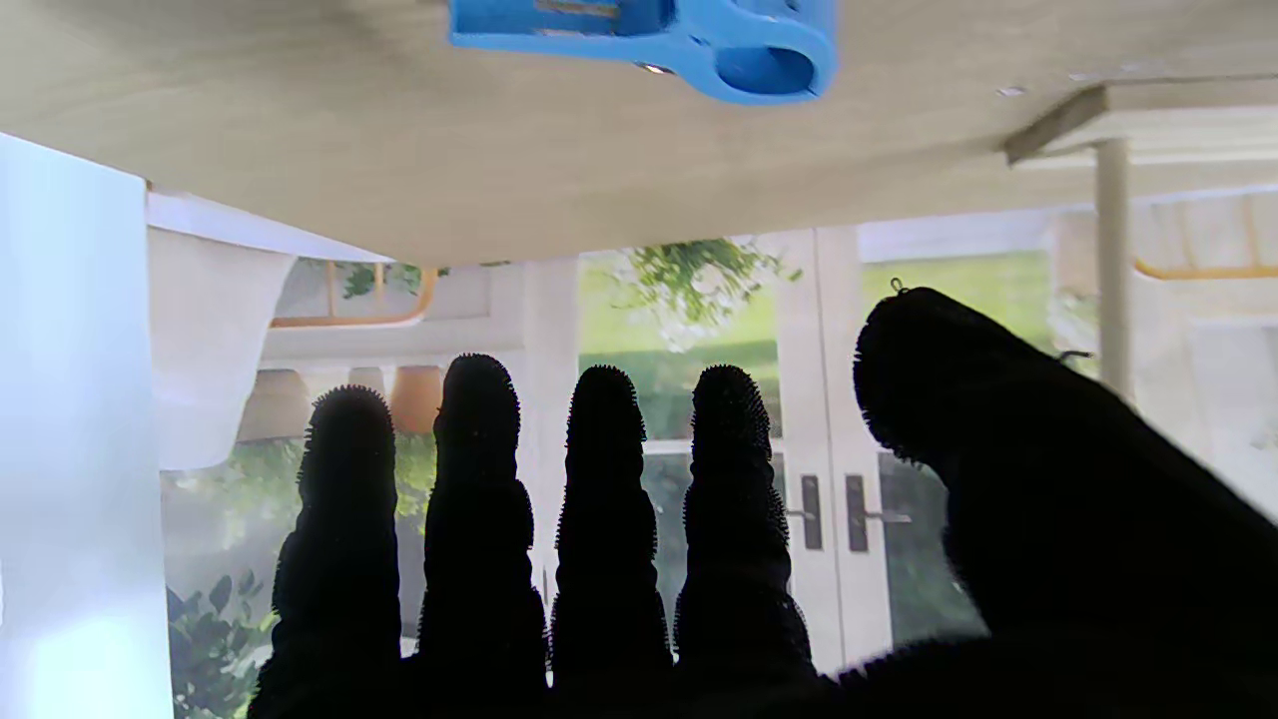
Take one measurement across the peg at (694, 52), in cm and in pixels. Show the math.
Physical size ≈ 11.6 cm
Edges: (517, 52), (836, 52)
Size in pixels = 836 - 517 = 319 px
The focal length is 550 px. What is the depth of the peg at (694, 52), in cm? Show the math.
Depth = focal length * physical size / size in pixels = 550 * 11.6 / 319 = 20.0 cm
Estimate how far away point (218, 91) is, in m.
0.260
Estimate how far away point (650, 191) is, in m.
0.417
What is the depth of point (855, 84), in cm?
26.9
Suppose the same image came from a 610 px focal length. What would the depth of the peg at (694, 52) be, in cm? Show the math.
Depth = focal length * physical size / size in pixels = 610 * 11.6 / 319 = 22.2 cm
